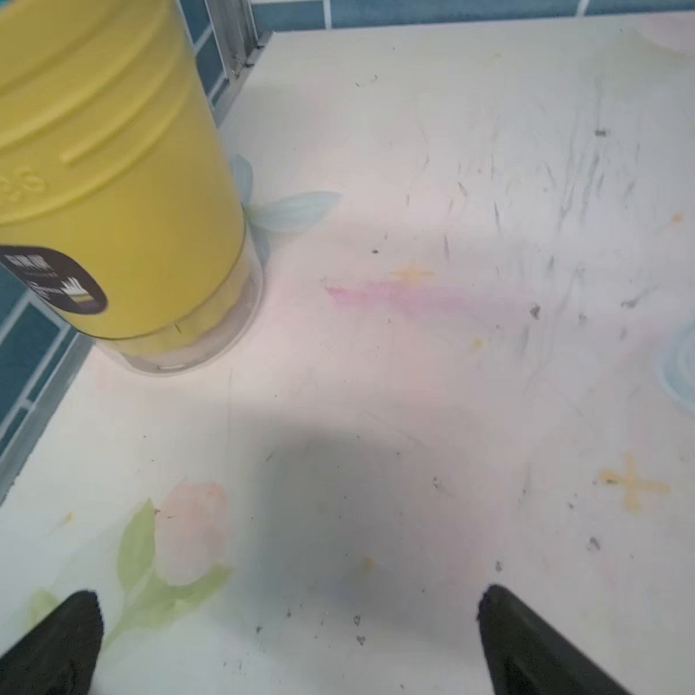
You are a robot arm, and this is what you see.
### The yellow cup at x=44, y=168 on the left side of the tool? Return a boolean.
true

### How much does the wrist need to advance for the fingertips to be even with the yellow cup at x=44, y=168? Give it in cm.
7 cm

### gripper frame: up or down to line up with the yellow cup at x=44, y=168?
up

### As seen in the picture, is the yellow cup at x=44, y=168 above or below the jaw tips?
above

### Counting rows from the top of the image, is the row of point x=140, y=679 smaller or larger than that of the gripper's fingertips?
larger

